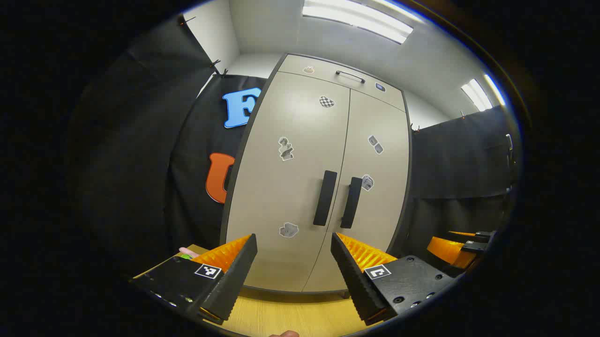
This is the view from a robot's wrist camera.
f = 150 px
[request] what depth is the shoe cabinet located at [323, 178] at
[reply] about 0.323 meters
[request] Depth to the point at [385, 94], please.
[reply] about 0.429 meters
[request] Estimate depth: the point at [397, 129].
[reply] about 0.394 meters
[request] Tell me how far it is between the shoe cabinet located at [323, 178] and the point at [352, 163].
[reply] about 0.105 meters
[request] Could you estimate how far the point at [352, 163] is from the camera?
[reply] about 0.369 meters
